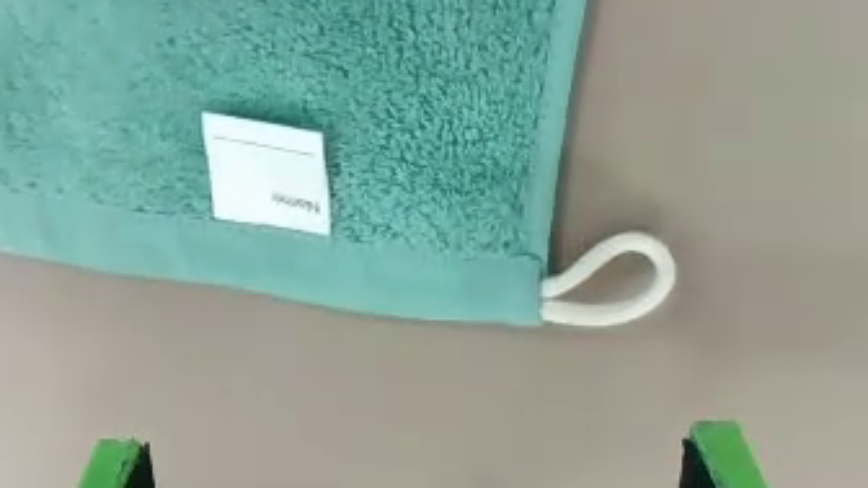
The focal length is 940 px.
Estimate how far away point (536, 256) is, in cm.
22.6
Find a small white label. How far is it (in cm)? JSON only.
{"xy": [269, 179], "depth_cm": 23.0}
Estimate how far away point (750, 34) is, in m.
0.20
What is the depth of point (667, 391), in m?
0.23
